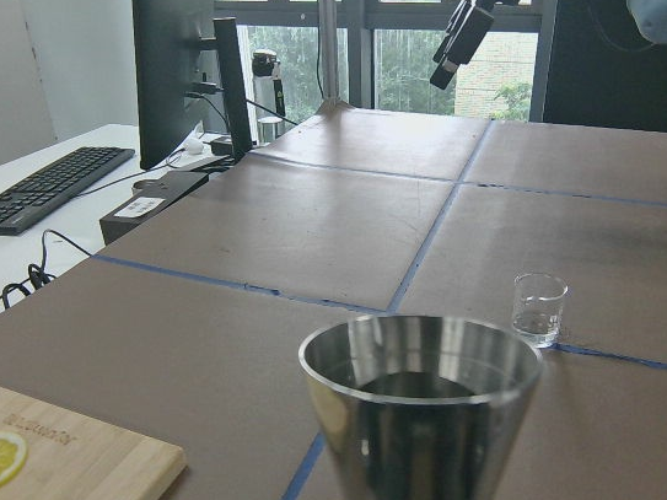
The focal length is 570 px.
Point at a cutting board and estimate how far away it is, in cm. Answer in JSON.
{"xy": [91, 477], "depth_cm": 40.5}
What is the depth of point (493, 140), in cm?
114.8
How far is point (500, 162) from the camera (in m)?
1.030
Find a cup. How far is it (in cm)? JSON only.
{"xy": [533, 318], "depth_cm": 55.5}
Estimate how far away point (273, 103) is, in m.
1.333
